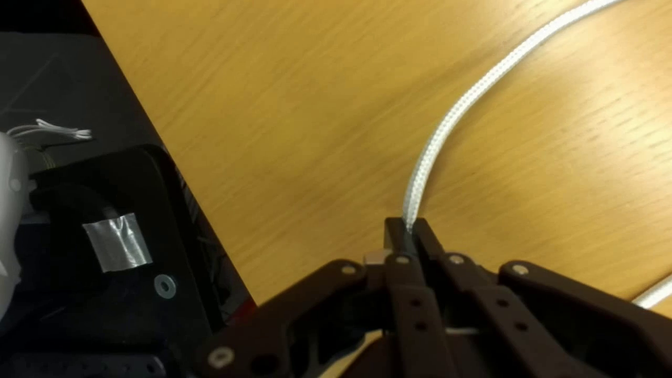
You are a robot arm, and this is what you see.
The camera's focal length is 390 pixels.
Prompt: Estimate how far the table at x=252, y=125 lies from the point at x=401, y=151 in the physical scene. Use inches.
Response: 4 inches

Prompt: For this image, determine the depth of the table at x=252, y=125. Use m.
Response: 0.23 meters

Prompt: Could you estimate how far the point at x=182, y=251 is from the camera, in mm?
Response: 276 millimeters

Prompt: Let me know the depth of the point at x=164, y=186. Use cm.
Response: 27 centimeters

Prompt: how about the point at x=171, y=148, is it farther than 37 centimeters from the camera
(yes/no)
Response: No

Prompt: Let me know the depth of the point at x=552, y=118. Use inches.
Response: 7 inches

